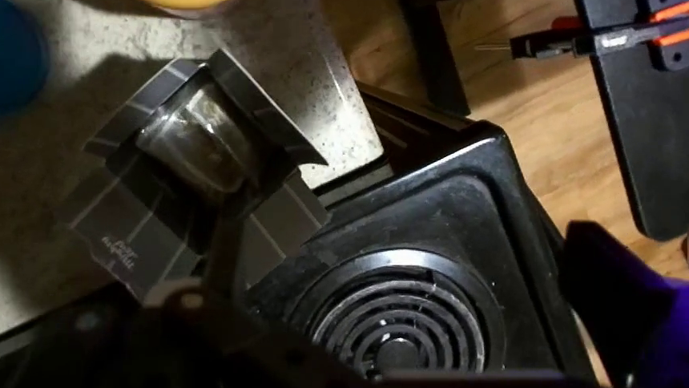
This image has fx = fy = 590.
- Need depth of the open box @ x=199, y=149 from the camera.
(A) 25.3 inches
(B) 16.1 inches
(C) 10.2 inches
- B
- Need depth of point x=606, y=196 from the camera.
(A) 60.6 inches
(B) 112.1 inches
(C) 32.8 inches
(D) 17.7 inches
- A
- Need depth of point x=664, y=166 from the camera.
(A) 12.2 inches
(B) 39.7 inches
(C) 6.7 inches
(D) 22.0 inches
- D
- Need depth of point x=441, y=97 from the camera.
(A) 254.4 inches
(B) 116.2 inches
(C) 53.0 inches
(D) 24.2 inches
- C
